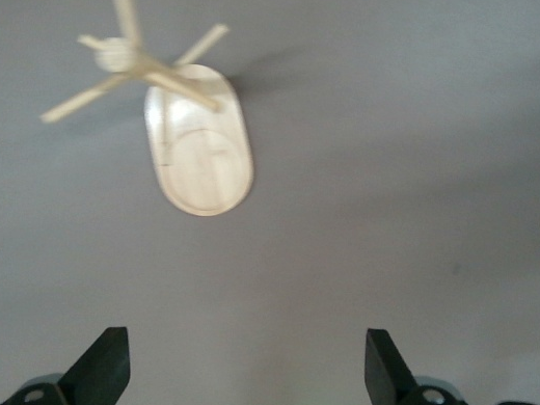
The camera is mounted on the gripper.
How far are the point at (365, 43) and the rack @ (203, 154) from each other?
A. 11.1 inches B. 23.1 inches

A

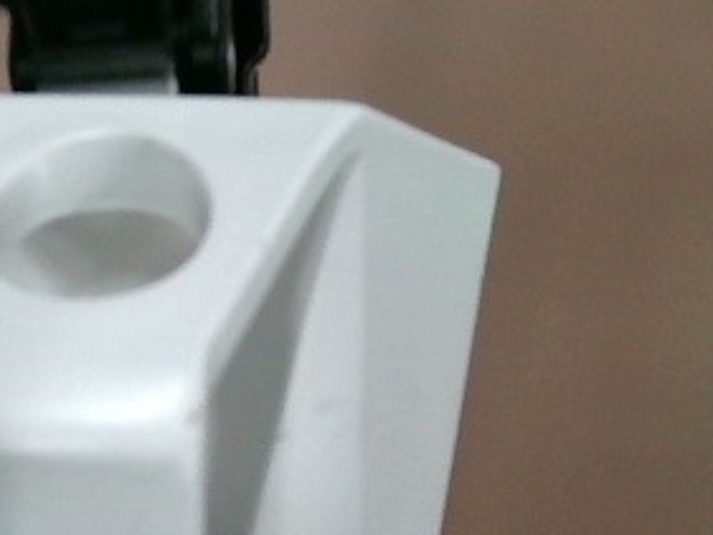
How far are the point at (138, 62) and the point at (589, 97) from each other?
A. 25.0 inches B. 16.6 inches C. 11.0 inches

A

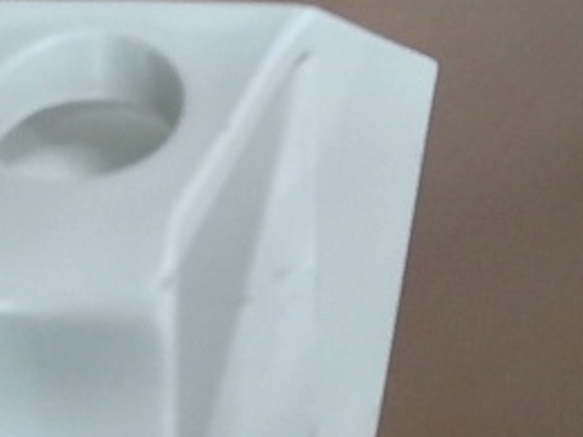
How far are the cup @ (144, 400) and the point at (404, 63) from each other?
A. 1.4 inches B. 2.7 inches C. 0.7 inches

B

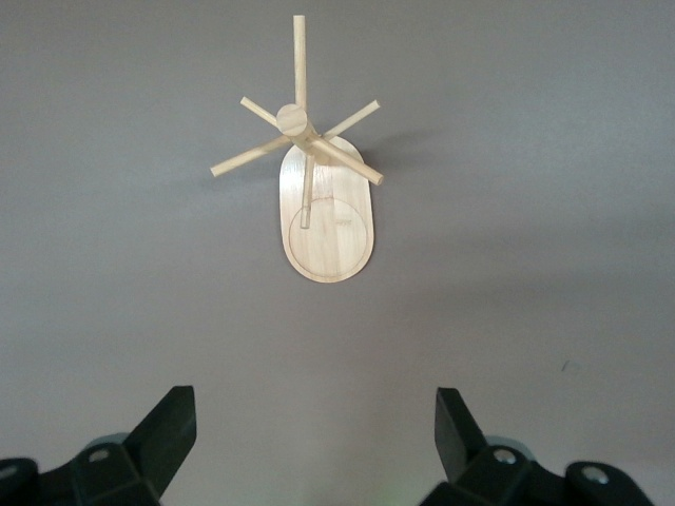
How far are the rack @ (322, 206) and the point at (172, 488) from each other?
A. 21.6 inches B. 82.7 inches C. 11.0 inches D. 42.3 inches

A

